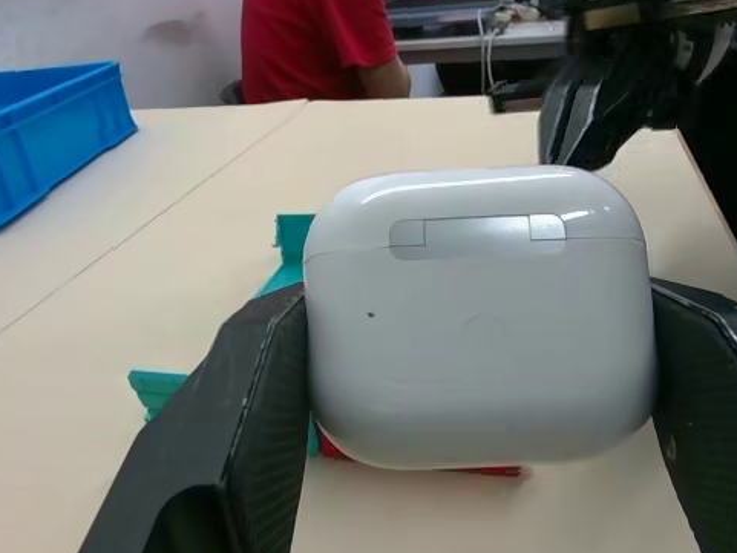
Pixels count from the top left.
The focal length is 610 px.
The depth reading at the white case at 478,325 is 85 mm.
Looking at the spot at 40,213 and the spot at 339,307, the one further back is the spot at 40,213.
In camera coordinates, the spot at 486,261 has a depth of 86 mm.
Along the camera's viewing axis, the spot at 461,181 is 90 mm out.
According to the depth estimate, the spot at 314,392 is 90 mm from the camera.
